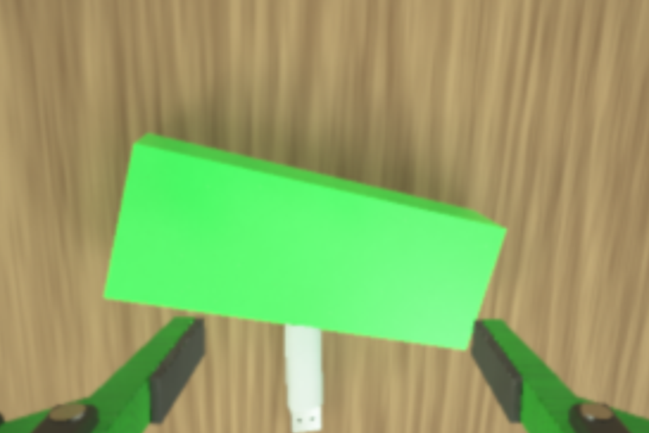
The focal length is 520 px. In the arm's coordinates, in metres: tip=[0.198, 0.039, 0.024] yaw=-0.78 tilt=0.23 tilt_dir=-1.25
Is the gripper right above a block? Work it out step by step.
Block: at (295, 248)
Spot straight below the gripper: (309, 259)
Offset right in the picture ≈ -0.004 m
Offset up in the picture ≈ 0.004 m
Picture right, in the arm's axes = (cos(yaw), sin(yaw)) = (cos(-0.78), sin(-0.78)) = (0.711, -0.703)
Picture up, in the arm's axes = (-sin(yaw), cos(yaw)) = (0.703, 0.711)
Move = offset right × picture right + offset up × picture up = -0.004 × (0.711, -0.703) + 0.004 × (0.703, 0.711) = (0.000, 0.006) m
Goal = tip + move = (0.198, 0.039) + (0.000, 0.006) = (0.198, 0.045) m
Length of the move = √(0.000² + 0.006²) = 0.006 m
Lined up (within 0.02 m)? 0.006 < 0.02, so yes
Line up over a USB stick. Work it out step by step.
USB stick: at (303, 377)
Spot straight below the gripper: (309, 259)
Offset right in the picture ≈ 0.000 m
Offset up in the picture ≈ -0.057 m
Picture right, in the arm's axes = (cos(yaw), sin(yaw)) = (cos(-0.78), sin(-0.78)) = (0.711, -0.703)
Picture up, in the arm's axes = (-sin(yaw), cos(yaw)) = (0.703, 0.711)
Move = offset right × picture right + offset up × picture up = 0.000 × (0.711, -0.703) + (-0.057) × (0.703, 0.711) = (-0.040, -0.041) m
Goal = tip + move = (0.198, 0.039) + (-0.040, -0.041) = (0.158, -0.002) m
Length of the move = √((-0.040)² + (-0.041)²) = 0.057 m
Lined up already (within 0.02 m)? 0.057 ≥ 0.02, so no
